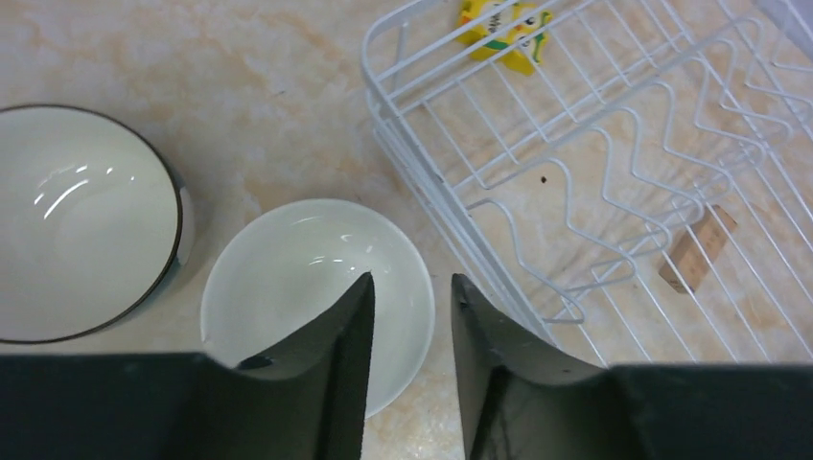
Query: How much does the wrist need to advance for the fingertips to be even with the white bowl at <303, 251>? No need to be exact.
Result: 67 mm
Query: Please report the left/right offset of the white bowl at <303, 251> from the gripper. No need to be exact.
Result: left 65 mm
